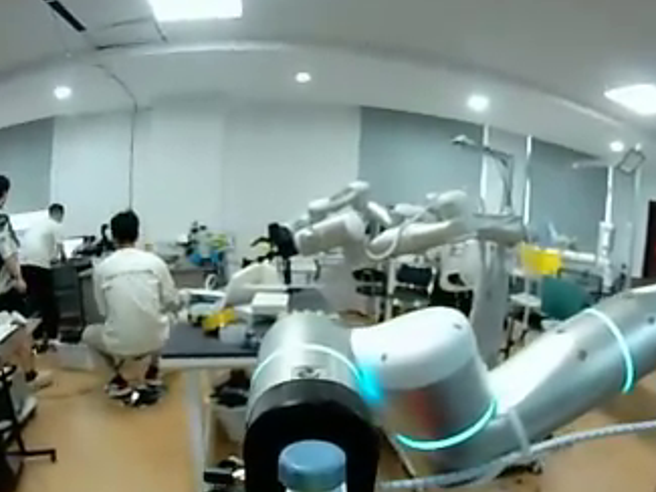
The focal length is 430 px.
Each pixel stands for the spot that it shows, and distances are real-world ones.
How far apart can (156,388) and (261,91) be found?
128.35 inches

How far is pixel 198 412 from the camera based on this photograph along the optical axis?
1380mm

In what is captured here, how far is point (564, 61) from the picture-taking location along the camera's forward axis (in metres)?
2.912

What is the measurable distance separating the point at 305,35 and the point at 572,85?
2.412 meters

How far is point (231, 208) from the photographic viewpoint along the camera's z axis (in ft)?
15.755

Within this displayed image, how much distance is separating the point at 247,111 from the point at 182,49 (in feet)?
5.627

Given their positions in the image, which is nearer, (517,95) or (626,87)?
(626,87)

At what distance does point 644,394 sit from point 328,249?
333.1 centimetres

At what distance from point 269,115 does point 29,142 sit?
3016 millimetres

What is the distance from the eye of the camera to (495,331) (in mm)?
2131

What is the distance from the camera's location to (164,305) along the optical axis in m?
2.528

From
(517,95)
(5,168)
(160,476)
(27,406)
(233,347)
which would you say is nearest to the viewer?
(233,347)

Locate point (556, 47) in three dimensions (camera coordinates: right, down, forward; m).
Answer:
(1.663, -1.630, 2.698)

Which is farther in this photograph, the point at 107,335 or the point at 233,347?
the point at 107,335

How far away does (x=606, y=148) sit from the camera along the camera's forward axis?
496.1 centimetres

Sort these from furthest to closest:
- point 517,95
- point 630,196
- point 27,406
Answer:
point 630,196 → point 517,95 → point 27,406

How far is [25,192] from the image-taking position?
4.356 metres

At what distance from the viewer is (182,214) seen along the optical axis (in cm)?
458.0

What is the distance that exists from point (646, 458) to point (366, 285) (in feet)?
9.790

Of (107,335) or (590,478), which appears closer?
(590,478)

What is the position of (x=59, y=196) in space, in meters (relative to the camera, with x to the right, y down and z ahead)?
(-3.199, -0.787, 4.465)

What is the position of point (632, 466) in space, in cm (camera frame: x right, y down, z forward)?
(179.9, 115.8, 178.0)

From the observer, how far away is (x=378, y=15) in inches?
107.30
